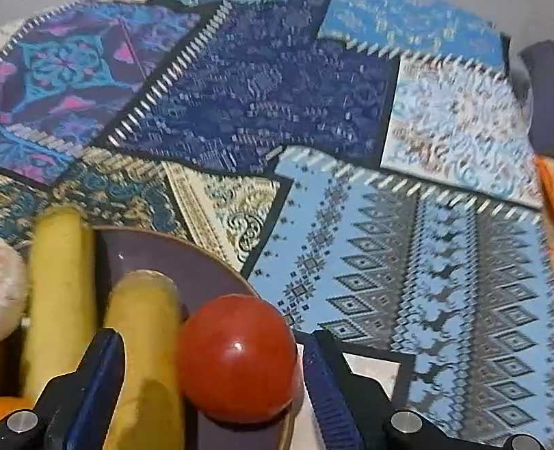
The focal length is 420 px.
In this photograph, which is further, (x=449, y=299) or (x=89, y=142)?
(x=89, y=142)

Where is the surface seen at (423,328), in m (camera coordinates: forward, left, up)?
(0.197, -0.074, -0.050)

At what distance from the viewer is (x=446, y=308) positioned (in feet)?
0.664

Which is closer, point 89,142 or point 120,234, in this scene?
point 120,234

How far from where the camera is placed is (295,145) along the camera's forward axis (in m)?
0.297

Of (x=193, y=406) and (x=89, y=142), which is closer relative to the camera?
(x=193, y=406)

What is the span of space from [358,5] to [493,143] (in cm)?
21.2

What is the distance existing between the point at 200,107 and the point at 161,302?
0.210 metres

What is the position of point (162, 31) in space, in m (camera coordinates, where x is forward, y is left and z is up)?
(0.401, 0.114, 0.204)

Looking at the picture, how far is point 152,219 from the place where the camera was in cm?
25.7

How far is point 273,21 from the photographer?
409 millimetres

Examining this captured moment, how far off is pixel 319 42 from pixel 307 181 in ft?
0.564

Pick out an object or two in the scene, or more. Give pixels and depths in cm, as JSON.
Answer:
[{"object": "red tomato", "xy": [236, 359], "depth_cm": 14.0}, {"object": "patchwork blue cloth", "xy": [360, 210], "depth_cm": 25.8}]

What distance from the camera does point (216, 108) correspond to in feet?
1.095

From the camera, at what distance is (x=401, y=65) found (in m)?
0.346

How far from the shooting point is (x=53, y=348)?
0.149 m

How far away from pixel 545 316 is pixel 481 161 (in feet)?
0.438

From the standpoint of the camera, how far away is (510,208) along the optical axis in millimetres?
257
